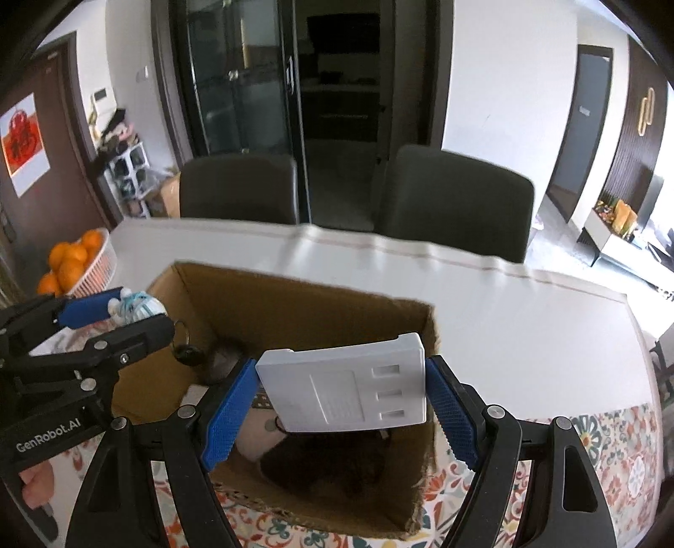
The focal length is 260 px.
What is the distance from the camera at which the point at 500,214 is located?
1.681 feet

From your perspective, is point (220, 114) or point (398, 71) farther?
point (220, 114)

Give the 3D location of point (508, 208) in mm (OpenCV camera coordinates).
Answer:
(395, -193, 500)

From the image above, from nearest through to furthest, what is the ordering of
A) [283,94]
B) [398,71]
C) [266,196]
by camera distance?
[266,196] → [398,71] → [283,94]

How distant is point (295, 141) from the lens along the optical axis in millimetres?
1230

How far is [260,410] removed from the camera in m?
0.232

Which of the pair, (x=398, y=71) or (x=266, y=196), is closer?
(x=266, y=196)

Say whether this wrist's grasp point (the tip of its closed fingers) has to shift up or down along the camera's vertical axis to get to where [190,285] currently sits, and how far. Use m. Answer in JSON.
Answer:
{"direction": "up", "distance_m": 0.041}

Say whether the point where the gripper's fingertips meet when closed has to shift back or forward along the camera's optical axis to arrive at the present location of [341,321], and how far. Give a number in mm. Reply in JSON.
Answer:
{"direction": "forward", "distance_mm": 73}

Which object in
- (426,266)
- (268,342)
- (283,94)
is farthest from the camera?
(283,94)

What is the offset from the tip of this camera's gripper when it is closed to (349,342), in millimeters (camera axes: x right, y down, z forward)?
(6, 8, 94)

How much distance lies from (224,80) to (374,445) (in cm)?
167.0

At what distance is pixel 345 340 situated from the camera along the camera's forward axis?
0.223 m

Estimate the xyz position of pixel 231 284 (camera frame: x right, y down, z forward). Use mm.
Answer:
(-92, -5, 206)

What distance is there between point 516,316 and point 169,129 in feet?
6.189

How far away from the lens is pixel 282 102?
107.3cm

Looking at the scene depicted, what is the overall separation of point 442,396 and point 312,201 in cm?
194.1

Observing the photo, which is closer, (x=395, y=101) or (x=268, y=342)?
(x=268, y=342)

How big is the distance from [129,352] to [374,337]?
0.174 meters

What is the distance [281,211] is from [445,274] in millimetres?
348

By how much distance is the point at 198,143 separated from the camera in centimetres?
131.1

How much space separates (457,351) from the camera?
0.311 metres

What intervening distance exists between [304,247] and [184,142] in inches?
60.20

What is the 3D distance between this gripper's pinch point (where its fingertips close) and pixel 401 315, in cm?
6.9

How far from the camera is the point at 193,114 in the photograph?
1142 millimetres

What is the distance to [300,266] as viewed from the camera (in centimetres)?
41.9

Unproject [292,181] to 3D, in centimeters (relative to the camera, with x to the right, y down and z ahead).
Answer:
(-9.8, -22.0, 49.0)
